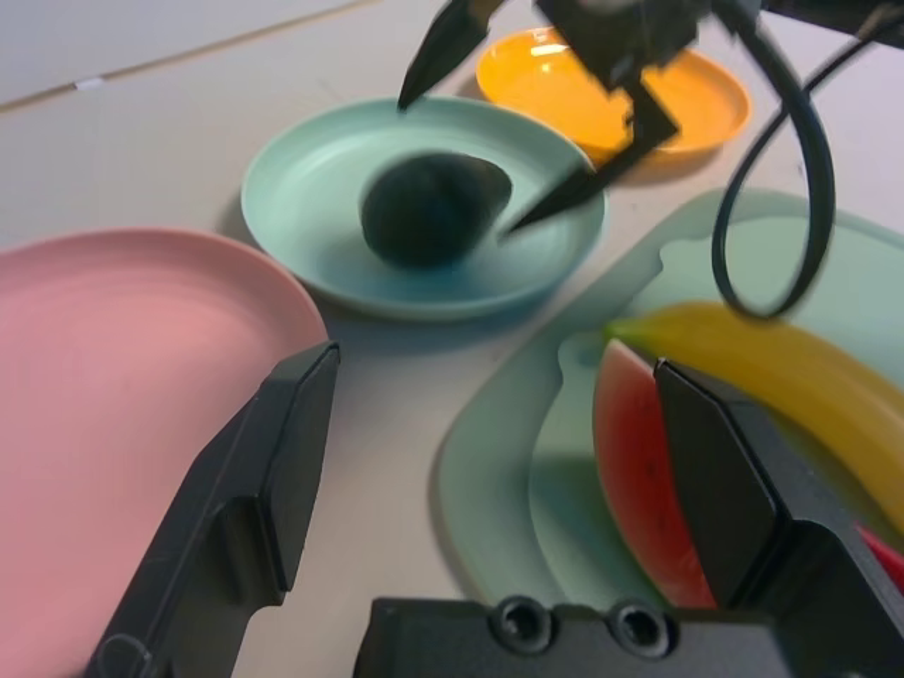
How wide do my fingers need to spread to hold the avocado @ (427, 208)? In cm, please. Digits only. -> 6.4
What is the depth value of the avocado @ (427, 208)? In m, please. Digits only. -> 0.246
